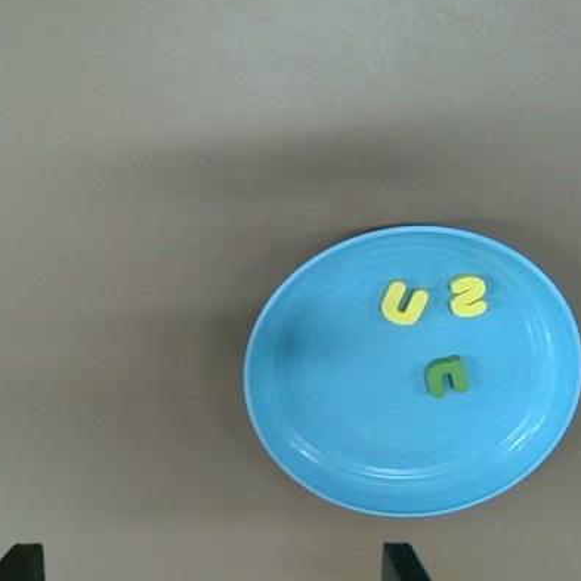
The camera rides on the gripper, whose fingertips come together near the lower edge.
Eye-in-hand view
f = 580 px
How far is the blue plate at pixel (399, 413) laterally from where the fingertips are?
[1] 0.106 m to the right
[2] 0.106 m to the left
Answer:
1
